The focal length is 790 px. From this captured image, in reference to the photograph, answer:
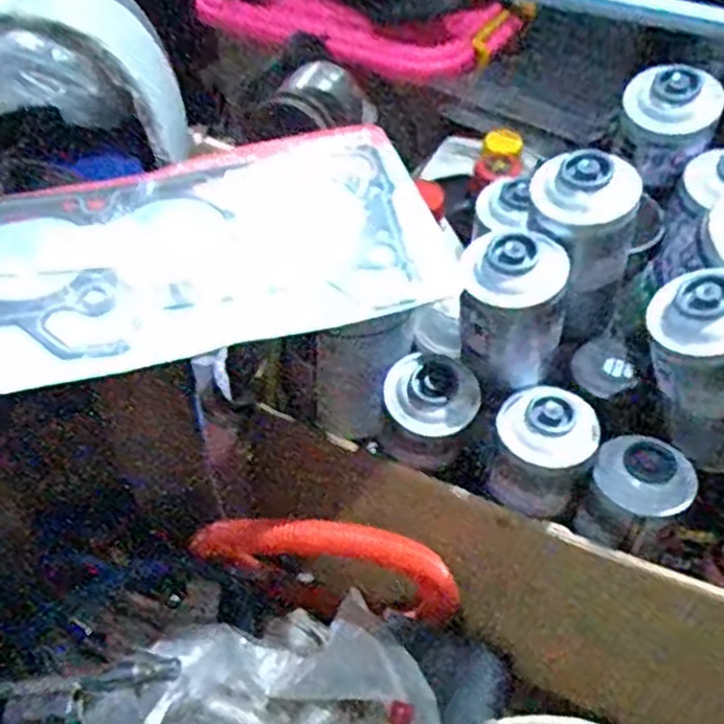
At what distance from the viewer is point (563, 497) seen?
0.533m

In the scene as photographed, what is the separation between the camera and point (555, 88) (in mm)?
744

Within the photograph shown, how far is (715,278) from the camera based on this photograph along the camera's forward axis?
1.514 ft

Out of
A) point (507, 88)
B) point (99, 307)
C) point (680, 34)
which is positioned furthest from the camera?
point (507, 88)

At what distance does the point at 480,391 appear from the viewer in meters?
0.526

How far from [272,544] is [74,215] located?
9.68 inches

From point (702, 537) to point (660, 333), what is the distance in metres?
0.157

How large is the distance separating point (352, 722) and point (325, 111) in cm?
44.9

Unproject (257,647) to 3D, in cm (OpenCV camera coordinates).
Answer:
(-7.3, 20.0, 53.6)

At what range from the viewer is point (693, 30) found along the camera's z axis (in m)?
0.691

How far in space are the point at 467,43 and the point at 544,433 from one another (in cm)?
48.1

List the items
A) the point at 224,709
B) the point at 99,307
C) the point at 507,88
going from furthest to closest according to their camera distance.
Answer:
the point at 507,88
the point at 224,709
the point at 99,307

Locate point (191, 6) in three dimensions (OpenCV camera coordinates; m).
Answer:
(-0.177, -0.365, 0.824)

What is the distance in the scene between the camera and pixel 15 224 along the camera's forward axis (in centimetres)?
46.7

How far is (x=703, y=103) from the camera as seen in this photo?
1.883ft

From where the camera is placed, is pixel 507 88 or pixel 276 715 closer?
pixel 276 715

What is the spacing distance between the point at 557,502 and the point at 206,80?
2.041 ft

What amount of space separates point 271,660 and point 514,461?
217mm

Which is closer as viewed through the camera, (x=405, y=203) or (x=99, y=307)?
(x=99, y=307)

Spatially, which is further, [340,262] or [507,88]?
[507,88]

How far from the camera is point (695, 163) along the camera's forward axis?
57.1 centimetres

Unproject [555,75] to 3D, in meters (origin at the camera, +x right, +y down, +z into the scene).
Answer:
(0.170, -0.255, 0.744)

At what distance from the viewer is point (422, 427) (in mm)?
522
